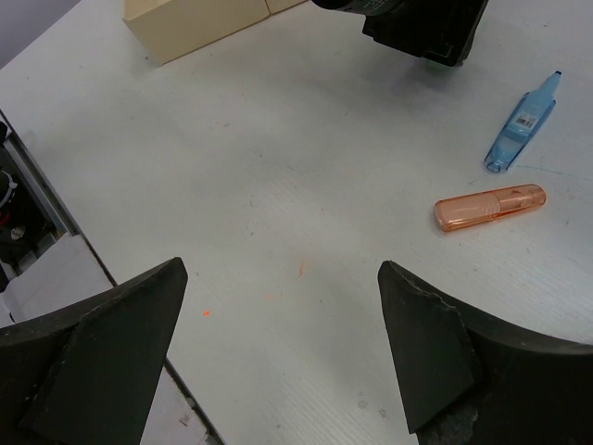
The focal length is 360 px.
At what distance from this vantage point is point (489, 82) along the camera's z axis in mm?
349

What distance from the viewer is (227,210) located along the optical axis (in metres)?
0.373

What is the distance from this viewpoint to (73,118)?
50.2cm

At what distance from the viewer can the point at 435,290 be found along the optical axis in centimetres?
11.1

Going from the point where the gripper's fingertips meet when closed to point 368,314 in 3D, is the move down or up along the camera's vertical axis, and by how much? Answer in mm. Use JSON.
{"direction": "down", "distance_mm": 55}

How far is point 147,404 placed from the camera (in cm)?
11.4

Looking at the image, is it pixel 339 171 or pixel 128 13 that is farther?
pixel 128 13

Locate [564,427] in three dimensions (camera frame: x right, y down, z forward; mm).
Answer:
(40, 30, 53)

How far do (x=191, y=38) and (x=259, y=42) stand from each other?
0.299ft

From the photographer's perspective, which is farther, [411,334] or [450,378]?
[411,334]

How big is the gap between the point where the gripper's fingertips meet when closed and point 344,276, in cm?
17.3

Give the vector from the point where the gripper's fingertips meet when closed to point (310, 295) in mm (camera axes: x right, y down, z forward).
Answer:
(19, 42, 166)

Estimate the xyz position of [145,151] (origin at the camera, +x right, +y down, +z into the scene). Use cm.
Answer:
(-18.3, -9.2, 43.8)

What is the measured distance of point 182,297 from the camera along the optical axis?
14.8 centimetres

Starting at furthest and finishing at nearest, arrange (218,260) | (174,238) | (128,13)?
(128,13), (174,238), (218,260)

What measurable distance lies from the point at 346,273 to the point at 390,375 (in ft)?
0.285

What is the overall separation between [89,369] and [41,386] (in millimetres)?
16

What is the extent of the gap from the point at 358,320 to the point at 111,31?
576mm

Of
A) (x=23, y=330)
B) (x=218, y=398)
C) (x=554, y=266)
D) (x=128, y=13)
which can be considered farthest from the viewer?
(x=128, y=13)

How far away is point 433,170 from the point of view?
1.081 feet

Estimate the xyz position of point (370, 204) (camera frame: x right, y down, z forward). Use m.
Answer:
(0.067, -0.021, 0.333)

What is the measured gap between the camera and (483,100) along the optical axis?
34.3 cm

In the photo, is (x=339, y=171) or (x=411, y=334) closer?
(x=411, y=334)

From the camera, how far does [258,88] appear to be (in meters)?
0.428

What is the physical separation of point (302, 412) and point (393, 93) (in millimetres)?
313

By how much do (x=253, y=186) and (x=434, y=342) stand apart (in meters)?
0.302

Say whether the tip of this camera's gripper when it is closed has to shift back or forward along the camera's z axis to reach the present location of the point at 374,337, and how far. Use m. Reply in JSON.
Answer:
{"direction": "forward", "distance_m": 0.139}
